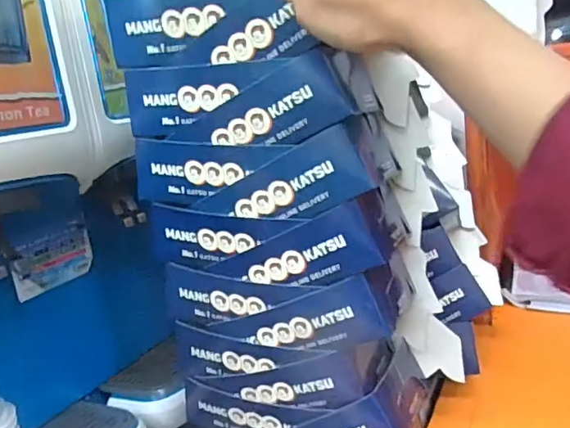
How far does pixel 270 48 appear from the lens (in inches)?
16.23

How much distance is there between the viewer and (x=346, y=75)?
478 mm

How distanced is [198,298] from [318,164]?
179 millimetres

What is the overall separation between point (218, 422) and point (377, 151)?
1.032 ft

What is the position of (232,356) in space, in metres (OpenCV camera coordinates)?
(-0.050, 0.135, 0.504)

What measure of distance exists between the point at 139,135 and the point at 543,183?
0.358 metres

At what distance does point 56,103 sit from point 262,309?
262mm

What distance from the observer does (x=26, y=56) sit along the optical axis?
46.0 centimetres

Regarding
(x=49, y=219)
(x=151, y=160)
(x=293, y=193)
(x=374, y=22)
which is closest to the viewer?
(x=374, y=22)

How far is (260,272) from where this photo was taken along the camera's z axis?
0.467 m

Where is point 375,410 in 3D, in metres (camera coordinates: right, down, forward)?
(0.080, 0.173, 0.463)

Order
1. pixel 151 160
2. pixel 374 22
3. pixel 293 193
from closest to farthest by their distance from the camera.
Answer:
pixel 374 22, pixel 293 193, pixel 151 160

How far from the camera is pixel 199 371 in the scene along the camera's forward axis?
0.528 metres

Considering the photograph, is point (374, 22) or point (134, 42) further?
point (134, 42)

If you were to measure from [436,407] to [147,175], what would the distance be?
1.373 ft

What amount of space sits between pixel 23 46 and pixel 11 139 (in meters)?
0.080

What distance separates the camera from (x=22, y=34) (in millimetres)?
456

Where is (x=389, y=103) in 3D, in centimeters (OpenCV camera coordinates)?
(9.9, -10.5, 49.7)

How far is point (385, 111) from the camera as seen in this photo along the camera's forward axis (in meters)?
0.500

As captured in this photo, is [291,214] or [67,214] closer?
[291,214]

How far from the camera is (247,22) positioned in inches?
16.17

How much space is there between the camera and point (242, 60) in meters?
0.422

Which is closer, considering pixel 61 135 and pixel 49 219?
pixel 61 135
